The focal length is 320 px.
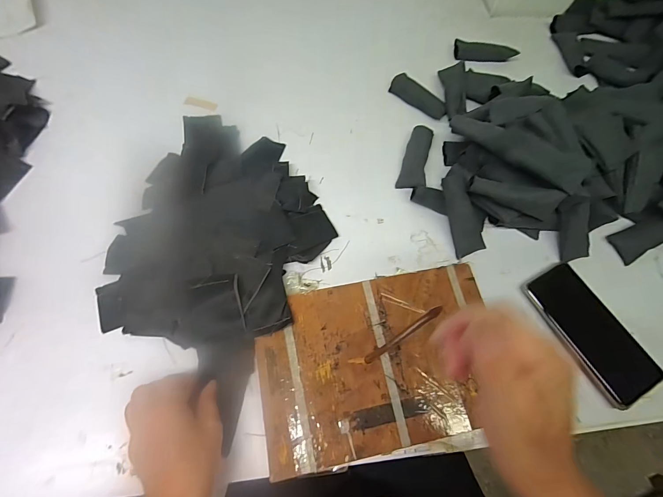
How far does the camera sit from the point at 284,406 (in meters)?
0.33

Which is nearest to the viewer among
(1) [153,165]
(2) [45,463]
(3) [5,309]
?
(2) [45,463]

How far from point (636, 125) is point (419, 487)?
0.51 meters

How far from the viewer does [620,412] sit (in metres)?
0.35

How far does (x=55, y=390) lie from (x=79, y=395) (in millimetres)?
25

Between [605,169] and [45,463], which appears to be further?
[605,169]

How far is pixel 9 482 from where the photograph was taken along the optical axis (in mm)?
307

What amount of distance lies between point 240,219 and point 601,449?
4.462 feet

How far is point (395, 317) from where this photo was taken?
0.37m

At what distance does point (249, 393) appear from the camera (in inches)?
13.49

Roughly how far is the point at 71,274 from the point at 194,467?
27.4 centimetres

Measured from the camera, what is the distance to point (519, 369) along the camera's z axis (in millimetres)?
167

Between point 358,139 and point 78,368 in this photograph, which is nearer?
point 78,368

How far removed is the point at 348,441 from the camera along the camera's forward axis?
323mm

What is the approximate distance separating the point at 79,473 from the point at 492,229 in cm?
53.9

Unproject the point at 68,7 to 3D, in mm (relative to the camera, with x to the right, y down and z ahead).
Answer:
(-452, -415, 555)

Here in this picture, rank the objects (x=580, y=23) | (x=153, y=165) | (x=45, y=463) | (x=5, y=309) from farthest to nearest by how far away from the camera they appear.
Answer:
(x=580, y=23), (x=153, y=165), (x=5, y=309), (x=45, y=463)

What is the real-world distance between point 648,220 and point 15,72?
946 mm

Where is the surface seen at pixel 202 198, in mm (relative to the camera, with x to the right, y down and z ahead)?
(-158, -61, 395)

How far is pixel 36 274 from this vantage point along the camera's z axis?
0.38m

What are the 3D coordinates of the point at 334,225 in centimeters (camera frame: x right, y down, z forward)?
(0.4, -3.1, 42.9)

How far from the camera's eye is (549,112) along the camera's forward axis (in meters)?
0.38
